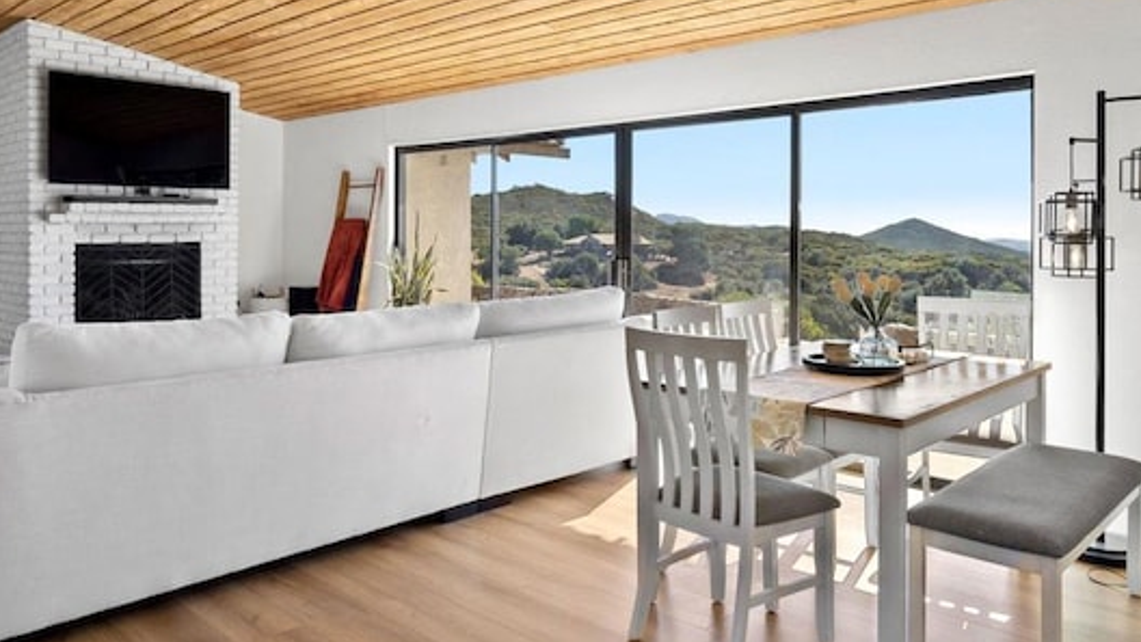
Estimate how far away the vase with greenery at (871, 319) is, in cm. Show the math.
Edge pixels: (865, 270), (865, 364)
Physical size ~ 33.2 cm
Size in pixels = 364 - 270 = 94 px
Focal length ~ 870 px
Depth = focal length * physical size / size in pixels = 870 * 33.2 / 94 = 307.3 cm
